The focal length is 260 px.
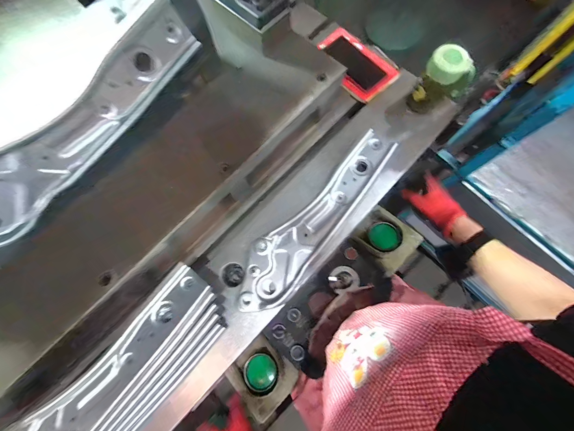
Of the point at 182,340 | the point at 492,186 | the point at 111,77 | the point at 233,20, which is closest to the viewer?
the point at 111,77

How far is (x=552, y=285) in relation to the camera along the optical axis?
34.2 cm

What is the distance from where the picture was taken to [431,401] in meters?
0.196

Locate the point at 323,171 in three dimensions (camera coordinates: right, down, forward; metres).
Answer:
(0.084, -0.101, 0.589)

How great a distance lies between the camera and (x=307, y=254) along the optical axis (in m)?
0.478

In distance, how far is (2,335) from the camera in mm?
446

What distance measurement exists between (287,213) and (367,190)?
0.187 metres

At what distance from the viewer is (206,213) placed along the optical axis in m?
0.553

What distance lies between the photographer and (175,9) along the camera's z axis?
349 mm

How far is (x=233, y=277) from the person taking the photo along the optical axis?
0.551m

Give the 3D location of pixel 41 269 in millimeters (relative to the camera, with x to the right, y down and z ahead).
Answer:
(-514, 113, 537)

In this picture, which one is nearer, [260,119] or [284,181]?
[260,119]

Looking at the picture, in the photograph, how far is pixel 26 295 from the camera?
502mm

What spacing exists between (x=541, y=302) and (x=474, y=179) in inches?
23.97

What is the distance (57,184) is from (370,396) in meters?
0.481

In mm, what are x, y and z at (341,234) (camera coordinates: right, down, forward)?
(109, 37, 515)

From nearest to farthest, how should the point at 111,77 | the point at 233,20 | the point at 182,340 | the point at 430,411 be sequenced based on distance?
the point at 430,411
the point at 111,77
the point at 182,340
the point at 233,20

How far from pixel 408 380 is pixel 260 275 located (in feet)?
0.966

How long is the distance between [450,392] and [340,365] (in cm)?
13.6

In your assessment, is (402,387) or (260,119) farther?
(260,119)

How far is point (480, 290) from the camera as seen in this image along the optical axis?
0.459 m

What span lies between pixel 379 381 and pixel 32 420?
0.508 m

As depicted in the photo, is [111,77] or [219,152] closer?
[111,77]
